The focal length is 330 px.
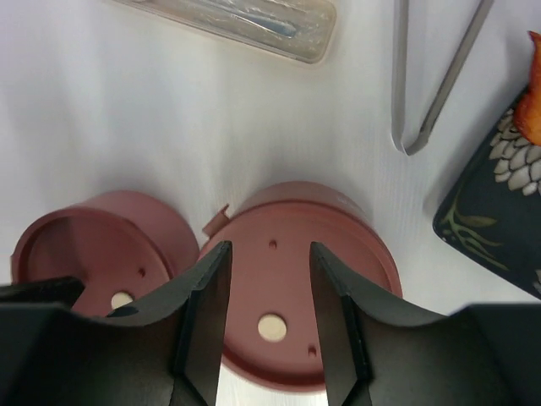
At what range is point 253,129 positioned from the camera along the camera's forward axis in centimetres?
29.6

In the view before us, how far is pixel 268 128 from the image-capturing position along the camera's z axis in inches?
11.59

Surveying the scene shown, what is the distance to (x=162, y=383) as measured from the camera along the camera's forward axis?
64 mm

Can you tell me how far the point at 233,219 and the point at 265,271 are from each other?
0.141 feet

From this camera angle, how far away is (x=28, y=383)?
0.032 meters

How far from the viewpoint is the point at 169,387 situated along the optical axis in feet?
0.220

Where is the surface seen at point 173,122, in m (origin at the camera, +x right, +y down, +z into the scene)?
(-0.092, -0.077, 0.302)

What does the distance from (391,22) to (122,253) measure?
0.943 ft

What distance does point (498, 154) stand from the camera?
0.881 feet

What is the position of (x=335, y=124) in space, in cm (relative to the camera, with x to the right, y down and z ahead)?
(5.3, -7.1, 28.8)

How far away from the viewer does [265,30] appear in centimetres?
26.5

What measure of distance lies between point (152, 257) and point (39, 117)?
184mm

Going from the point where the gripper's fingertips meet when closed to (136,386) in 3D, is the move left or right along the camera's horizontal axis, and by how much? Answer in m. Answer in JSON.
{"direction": "left", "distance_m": 0.022}

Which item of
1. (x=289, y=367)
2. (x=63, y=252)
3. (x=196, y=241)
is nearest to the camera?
(x=289, y=367)

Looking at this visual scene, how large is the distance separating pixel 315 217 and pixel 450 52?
0.184m

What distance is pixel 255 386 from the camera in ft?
1.215

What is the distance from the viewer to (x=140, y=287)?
11.01 inches

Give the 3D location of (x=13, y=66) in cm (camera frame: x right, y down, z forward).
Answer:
(-24.1, -13.0, 30.3)

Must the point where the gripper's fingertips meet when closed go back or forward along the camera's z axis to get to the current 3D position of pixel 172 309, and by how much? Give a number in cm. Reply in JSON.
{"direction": "back", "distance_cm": 7.4}

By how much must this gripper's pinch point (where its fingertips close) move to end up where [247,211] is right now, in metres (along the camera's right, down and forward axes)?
(-0.015, -0.016, 0.063)

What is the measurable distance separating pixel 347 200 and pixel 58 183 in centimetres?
28.4

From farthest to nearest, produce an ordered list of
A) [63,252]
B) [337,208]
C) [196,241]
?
1. [196,241]
2. [63,252]
3. [337,208]

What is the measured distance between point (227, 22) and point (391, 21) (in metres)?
0.132

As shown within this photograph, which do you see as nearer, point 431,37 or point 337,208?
point 337,208

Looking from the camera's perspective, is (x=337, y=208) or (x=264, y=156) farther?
(x=264, y=156)

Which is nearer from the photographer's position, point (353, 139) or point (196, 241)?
point (353, 139)

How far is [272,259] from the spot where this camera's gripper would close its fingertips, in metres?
0.076
